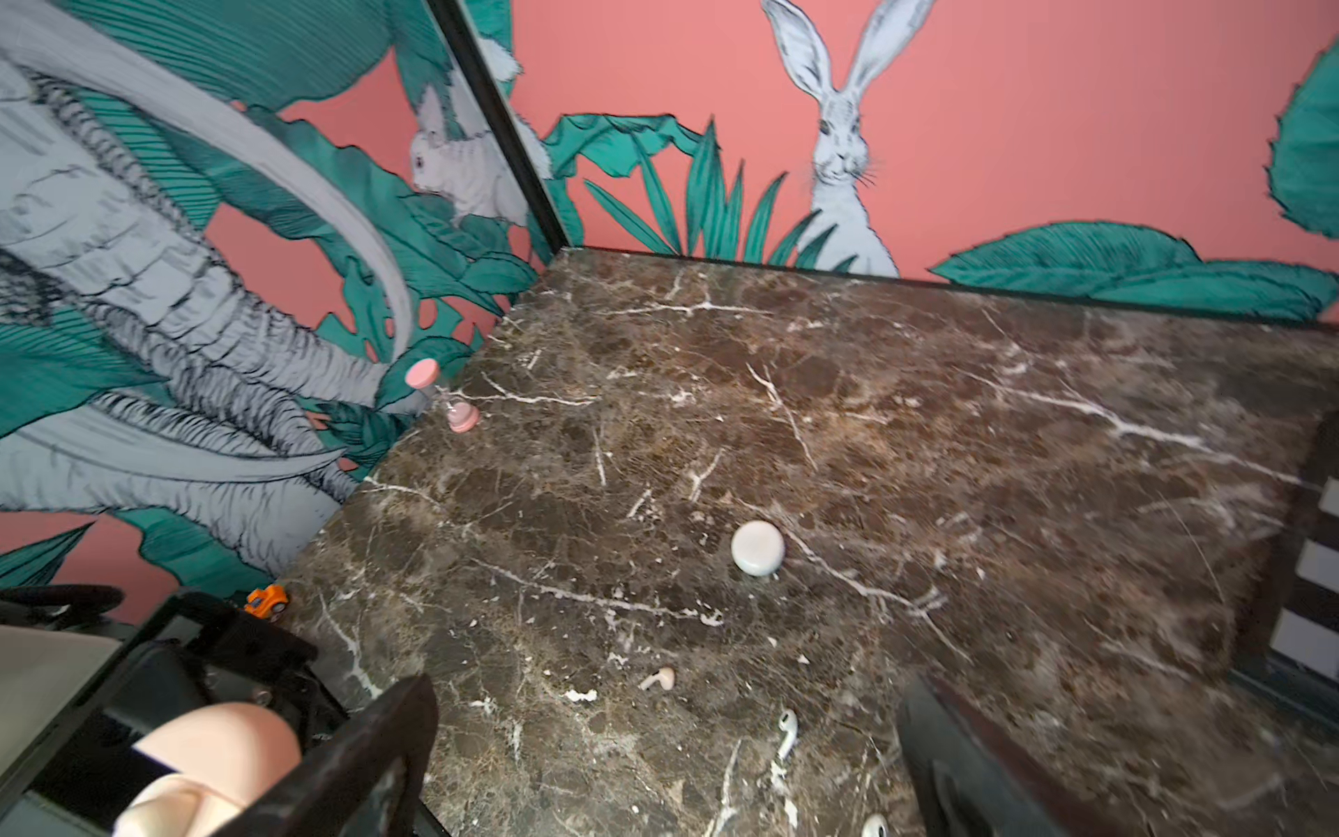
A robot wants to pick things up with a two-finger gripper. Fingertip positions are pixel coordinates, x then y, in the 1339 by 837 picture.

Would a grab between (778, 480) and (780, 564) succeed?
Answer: No

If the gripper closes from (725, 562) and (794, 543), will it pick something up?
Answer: Yes

